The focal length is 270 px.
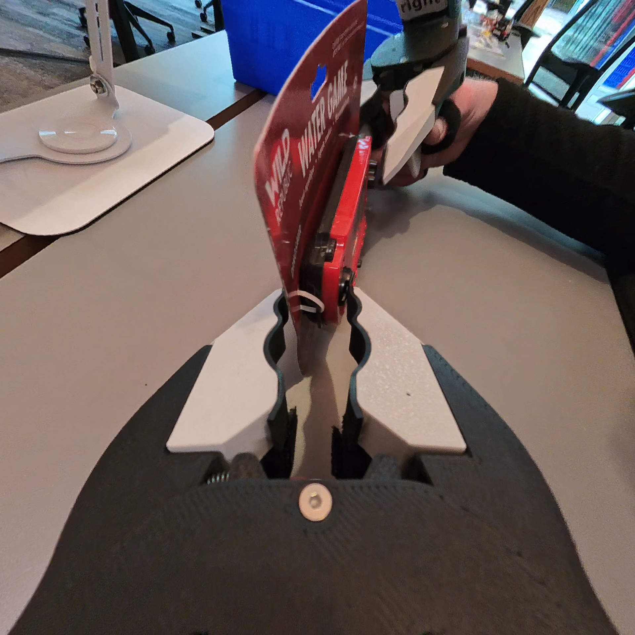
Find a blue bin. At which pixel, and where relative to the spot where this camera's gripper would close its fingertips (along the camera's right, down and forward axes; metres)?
(275, 44), offset (-0.056, -0.340, 0.196)

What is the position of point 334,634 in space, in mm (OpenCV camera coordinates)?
(2, 43, 36)

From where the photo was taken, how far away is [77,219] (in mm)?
216

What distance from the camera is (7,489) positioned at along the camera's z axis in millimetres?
131

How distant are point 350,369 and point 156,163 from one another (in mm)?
278

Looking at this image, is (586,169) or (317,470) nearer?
(317,470)

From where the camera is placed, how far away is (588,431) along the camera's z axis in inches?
8.07

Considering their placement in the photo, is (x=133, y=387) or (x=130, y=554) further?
(x=133, y=387)

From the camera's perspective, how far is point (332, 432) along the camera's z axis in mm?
172

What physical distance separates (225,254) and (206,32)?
3.442 meters

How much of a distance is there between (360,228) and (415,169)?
10.6 cm

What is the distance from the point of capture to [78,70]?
1.750 m

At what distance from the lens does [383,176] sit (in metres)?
0.199

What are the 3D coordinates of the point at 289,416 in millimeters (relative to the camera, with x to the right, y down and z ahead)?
(-18, 64, 171)

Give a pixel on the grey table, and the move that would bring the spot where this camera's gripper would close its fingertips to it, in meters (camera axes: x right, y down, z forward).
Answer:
(137,309), offset (-0.128, 0.010, 0.039)

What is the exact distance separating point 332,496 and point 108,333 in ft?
0.630

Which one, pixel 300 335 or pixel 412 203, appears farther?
pixel 412 203

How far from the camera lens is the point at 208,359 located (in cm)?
8.7

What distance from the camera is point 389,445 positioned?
0.065 meters

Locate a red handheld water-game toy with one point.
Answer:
(347, 213)
